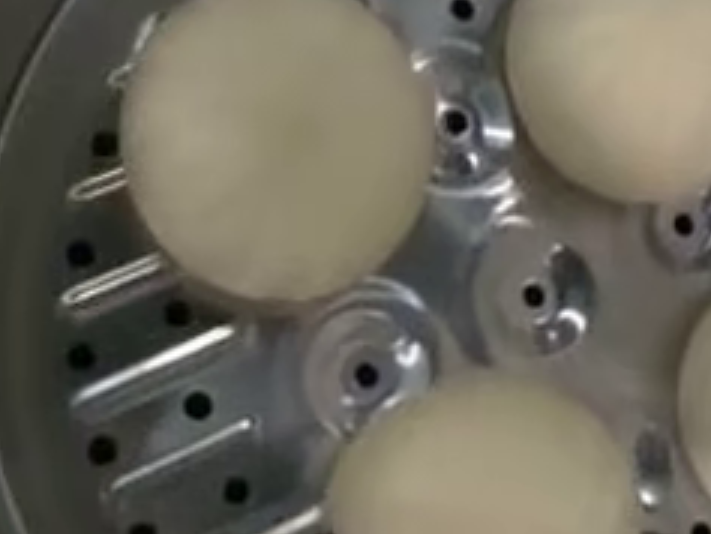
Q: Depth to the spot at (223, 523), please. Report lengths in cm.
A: About 25 cm.
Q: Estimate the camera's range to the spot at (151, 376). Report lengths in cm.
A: Depth: 25 cm.
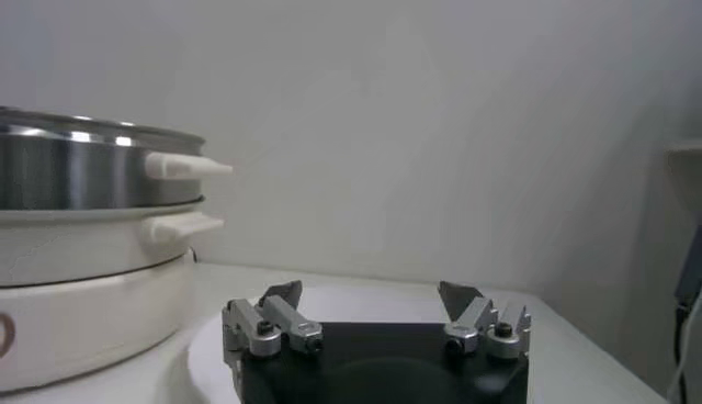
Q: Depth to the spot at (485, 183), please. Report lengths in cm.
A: About 67 cm.
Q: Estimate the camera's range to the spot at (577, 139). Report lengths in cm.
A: Depth: 65 cm.
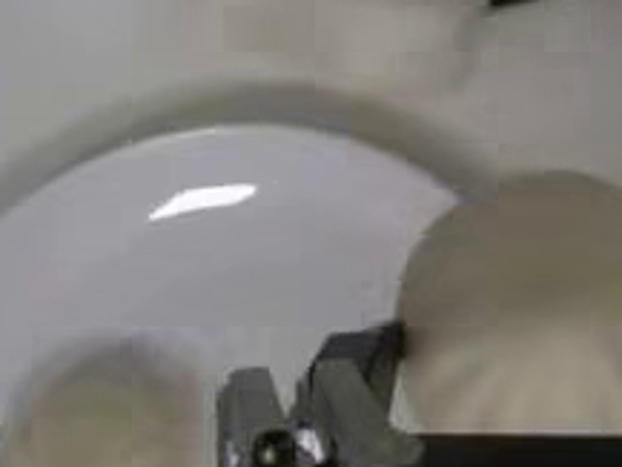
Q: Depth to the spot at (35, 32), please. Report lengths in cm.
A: About 47 cm.
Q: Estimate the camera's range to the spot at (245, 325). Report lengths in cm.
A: Depth: 47 cm.
